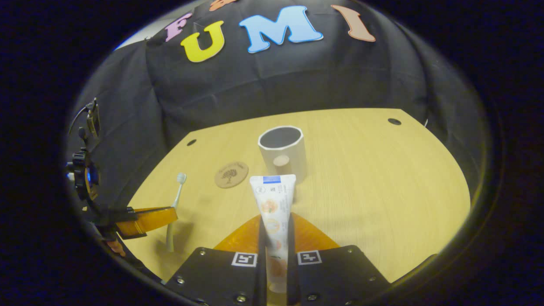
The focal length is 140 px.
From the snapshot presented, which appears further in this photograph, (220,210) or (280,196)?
(220,210)

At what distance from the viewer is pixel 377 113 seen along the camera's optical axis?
1.378 feet

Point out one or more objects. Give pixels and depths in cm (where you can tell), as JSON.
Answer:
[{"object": "cup", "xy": [284, 155]}, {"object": "black cloth wall", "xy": [275, 85], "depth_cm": 56.8}, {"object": "white toothpaste tube", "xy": [273, 201], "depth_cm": 12.4}, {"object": "coaster", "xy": [231, 174], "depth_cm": 31.5}]

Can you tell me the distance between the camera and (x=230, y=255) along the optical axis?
6.3 centimetres

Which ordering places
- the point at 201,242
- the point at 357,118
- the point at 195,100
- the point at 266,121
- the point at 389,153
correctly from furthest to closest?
the point at 195,100, the point at 266,121, the point at 357,118, the point at 389,153, the point at 201,242

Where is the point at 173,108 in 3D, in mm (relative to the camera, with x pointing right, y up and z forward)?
(-668, 350, 736)

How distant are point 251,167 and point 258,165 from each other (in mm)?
19

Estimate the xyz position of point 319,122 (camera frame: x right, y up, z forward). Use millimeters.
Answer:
(158, 116, 441)

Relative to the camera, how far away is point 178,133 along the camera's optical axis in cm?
79.3

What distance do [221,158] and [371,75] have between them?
0.70 metres

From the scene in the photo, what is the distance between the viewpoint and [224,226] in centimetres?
20.7

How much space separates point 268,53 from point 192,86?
481 mm

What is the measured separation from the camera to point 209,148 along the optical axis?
0.46 m

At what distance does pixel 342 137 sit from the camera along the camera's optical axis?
1.116ft

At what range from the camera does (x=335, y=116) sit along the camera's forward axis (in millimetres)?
459

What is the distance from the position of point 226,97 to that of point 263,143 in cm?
56.8

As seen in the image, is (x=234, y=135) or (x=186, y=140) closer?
(x=234, y=135)

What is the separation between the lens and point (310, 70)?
483 mm
